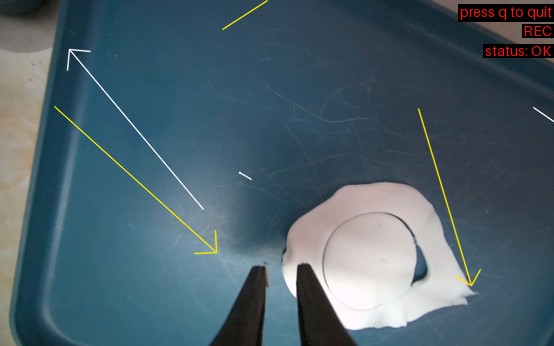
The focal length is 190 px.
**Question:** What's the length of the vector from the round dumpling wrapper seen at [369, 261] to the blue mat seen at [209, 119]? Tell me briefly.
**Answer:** That's roughly 13.1 centimeters.

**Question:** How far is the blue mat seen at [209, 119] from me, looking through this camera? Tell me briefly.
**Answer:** The blue mat seen at [209, 119] sits about 11.3 centimeters away.

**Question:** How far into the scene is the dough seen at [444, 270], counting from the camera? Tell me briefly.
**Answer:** The depth is 13.4 centimeters.

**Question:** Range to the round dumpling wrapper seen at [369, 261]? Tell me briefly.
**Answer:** The camera is 12.7 centimeters from the round dumpling wrapper seen at [369, 261].

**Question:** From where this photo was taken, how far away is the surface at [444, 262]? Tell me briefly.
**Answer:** Its depth is about 13.4 centimeters.

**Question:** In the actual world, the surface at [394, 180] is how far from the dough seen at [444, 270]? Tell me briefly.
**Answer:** Just about 7.1 centimeters.

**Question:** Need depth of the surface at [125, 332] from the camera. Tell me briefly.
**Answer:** 12.8 centimeters or so.

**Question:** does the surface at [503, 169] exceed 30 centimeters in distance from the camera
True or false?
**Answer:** false

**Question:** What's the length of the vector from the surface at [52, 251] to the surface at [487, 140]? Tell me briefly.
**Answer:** About 28.3 centimeters apart.

